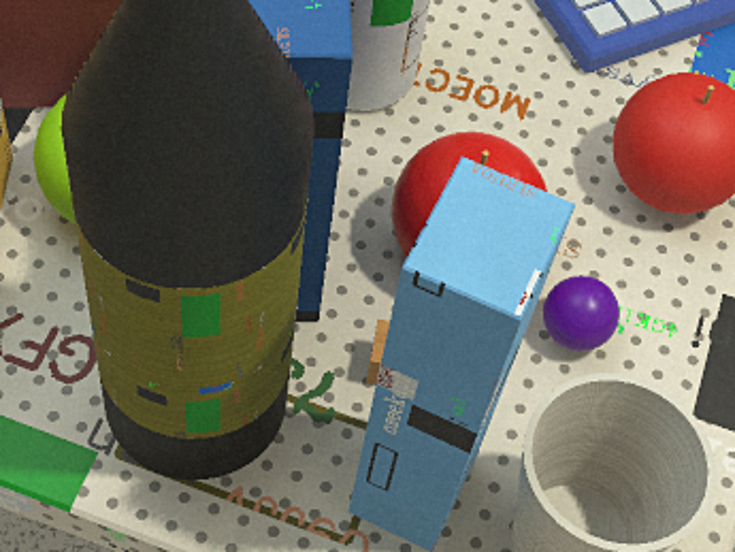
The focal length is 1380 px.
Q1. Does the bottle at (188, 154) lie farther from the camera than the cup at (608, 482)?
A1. No.

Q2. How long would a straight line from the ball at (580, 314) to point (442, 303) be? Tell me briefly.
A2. Roughly 0.189 m in a straight line.

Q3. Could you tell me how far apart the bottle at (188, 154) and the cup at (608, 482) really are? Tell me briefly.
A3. About 0.253 m.

